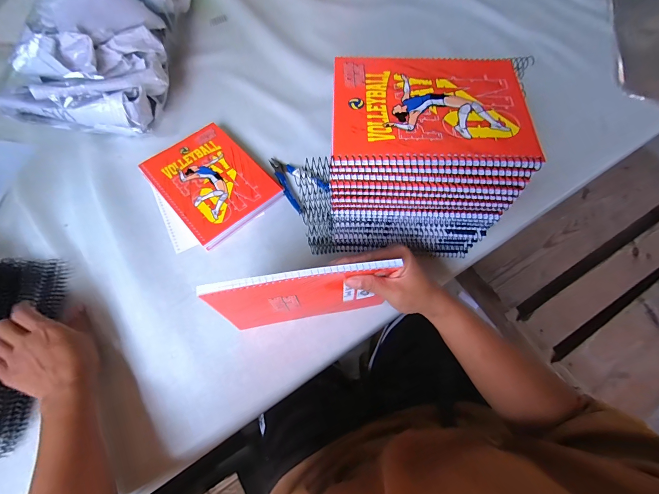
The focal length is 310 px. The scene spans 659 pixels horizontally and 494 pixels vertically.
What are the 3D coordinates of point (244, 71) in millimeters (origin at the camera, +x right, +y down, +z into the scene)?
(-176, -364, 635)

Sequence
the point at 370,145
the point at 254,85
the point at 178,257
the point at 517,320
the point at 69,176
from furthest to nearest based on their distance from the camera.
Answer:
the point at 517,320, the point at 254,85, the point at 69,176, the point at 178,257, the point at 370,145

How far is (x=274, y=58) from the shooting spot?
0.655 meters

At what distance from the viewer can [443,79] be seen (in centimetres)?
33.0

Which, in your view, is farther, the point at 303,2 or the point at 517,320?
the point at 517,320

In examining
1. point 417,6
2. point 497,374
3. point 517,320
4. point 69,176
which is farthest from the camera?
point 517,320

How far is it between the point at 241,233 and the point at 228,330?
0.467ft

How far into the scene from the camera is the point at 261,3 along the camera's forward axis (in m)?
0.731

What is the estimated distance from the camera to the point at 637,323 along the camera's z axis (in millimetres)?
1048

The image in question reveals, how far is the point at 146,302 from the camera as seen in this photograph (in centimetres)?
42.2

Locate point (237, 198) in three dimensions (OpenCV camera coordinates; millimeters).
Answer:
(-142, -76, 477)

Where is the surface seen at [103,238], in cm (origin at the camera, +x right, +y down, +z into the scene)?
(-34.3, -1.3, 46.5)

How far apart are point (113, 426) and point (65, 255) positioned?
0.260 metres

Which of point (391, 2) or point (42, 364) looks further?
point (391, 2)

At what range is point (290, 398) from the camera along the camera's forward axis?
0.508 metres

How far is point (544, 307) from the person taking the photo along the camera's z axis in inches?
41.01

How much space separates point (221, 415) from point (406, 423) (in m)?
0.275

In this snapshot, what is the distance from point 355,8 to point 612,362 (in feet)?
4.211

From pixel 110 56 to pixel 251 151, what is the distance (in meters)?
0.280

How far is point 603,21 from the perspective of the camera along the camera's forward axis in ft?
2.225

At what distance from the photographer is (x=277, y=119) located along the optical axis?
57.9cm

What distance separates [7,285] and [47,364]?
167 mm

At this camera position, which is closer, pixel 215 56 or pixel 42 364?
pixel 42 364
